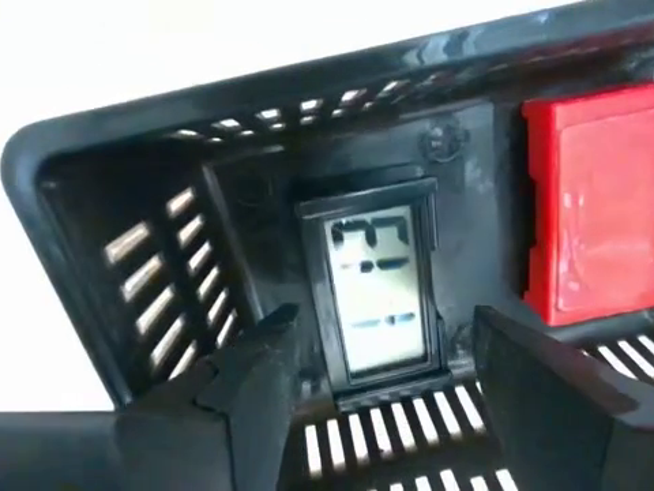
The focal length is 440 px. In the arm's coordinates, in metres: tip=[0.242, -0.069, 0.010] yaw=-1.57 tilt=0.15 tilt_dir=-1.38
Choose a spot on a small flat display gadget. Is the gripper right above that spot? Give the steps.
Small flat display gadget: pixel (378, 295)
Going straight down, the gripper lands at: (377, 302)
Offset right in the image ~ 0.000 m
Offset up in the image ~ 0.002 m
Image right, in the arm's axes = (cos(yaw), sin(yaw)) = (cos(-1.57), sin(-1.57)) = (0.001, -1.000)
Image up, in the arm's axes = (-sin(yaw), cos(yaw)) = (1.000, 0.001)
Move = offset right * image right + offset up * image up = 0.000 * (0.001, -1.000) + 0.002 * (1.000, 0.001) = (0.002, 0.000) m
Goal = tip + move = (0.242, -0.069) + (0.002, 0.000) = (0.244, -0.069) m
Length of the move = sqrt(0.002**2 + 0.000**2) = 0.002 m
Lined up (within 0.02 m)? 0.002 < 0.02, so yes
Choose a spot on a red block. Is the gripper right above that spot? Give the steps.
Red block: pixel (597, 205)
Going straight down, the gripper lands at: (377, 302)
Offset right in the image ~ 0.055 m
Offset up in the image ~ 0.027 m
Image right, in the arm's axes = (cos(yaw), sin(yaw)) = (cos(-1.57), sin(-1.57)) = (0.001, -1.000)
Image up, in the arm's axes = (-sin(yaw), cos(yaw)) = (1.000, 0.001)
Move = offset right * image right + offset up * image up = 0.055 * (0.001, -1.000) + 0.027 * (1.000, 0.001) = (0.027, -0.055) m
Goal = tip + move = (0.242, -0.069) + (0.027, -0.055) = (0.269, -0.124) m
Length of the move = sqrt(0.027**2 + (-0.055)**2) = 0.061 m
Lined up (within 0.02 m)? 0.061 >= 0.02, so no
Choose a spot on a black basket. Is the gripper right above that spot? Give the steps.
Black basket: pixel (113, 246)
Going straight down, the gripper lands at: (377, 302)
Offset right in the image ~ -0.053 m
Offset up in the image ~ 0.029 m
Image right, in the arm's axes = (cos(yaw), sin(yaw)) = (cos(-1.57), sin(-1.57)) = (0.001, -1.000)
Image up, in the arm's axes = (-sin(yaw), cos(yaw)) = (1.000, 0.001)
Move = offset right * image right + offset up * image up = -0.053 * (0.001, -1.000) + 0.029 * (1.000, 0.001) = (0.029, 0.053) m
Goal = tip + move = (0.242, -0.069) + (0.029, 0.053) = (0.271, -0.016) m
Length of the move = sqrt(0.029**2 + 0.053**2) = 0.060 m
Lined up (within 0.02 m)? 0.060 >= 0.02, so no
